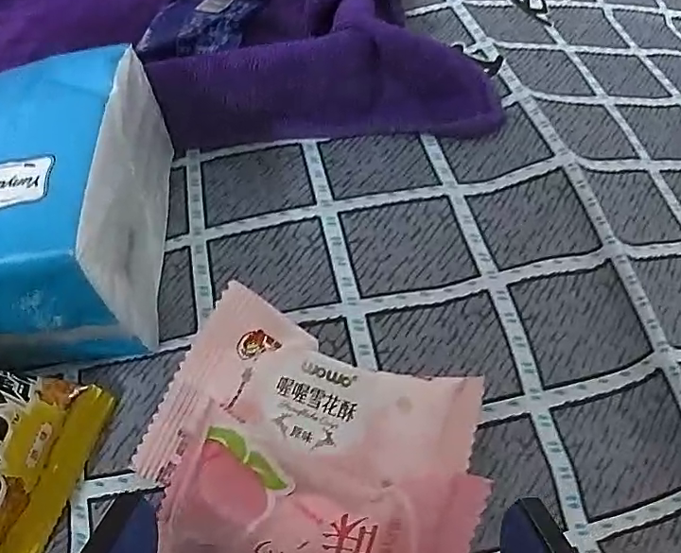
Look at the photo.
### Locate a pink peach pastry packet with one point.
(319, 514)

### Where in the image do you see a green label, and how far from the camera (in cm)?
not found

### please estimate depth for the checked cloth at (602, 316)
~16 cm

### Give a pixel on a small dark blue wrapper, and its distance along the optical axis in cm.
(205, 18), 23 cm

